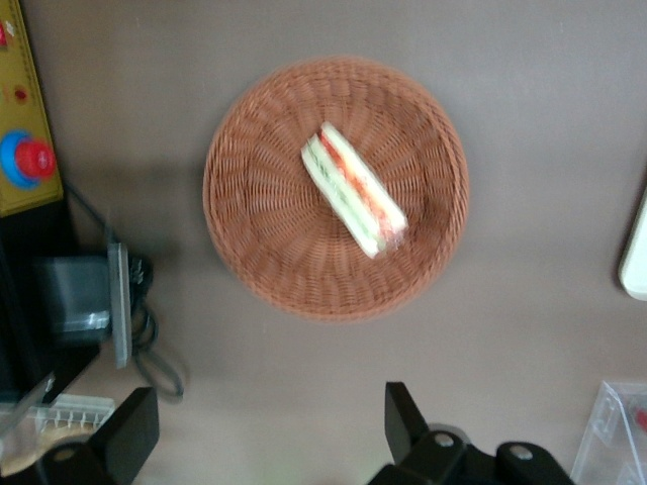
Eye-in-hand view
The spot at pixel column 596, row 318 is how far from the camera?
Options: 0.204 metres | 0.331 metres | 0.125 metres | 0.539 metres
0.539 metres
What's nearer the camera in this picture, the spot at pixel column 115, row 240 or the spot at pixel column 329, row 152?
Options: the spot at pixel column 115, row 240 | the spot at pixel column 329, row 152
the spot at pixel column 329, row 152
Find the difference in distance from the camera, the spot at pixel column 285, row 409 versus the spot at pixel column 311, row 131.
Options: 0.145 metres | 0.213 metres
0.145 metres
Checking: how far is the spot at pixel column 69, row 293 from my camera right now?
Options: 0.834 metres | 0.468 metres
0.468 metres
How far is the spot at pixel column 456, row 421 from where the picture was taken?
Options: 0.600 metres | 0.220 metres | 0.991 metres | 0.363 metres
0.600 metres
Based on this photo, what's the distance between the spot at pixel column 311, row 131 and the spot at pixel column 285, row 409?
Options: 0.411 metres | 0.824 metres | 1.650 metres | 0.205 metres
0.411 metres
